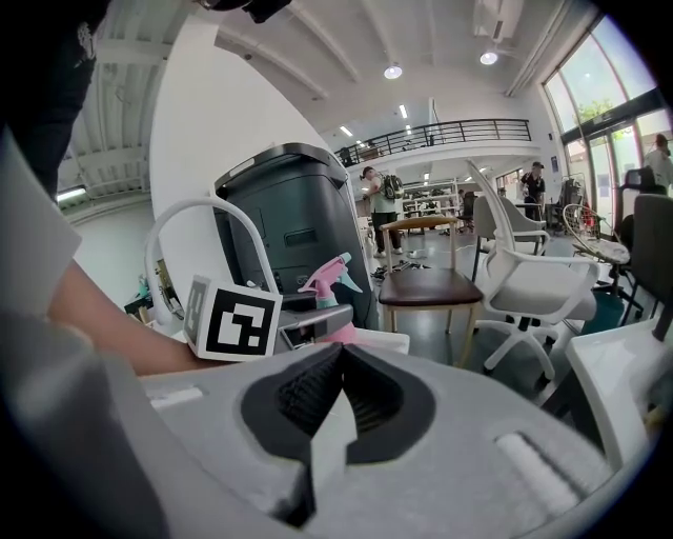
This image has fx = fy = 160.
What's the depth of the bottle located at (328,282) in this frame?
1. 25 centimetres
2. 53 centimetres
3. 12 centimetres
1.
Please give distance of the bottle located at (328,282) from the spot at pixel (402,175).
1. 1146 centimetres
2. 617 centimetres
2.
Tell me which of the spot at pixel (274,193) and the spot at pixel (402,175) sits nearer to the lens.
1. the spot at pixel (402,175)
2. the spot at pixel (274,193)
2.
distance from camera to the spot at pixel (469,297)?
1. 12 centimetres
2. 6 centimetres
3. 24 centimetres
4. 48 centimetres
4.
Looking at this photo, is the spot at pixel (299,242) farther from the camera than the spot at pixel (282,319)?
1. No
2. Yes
2.
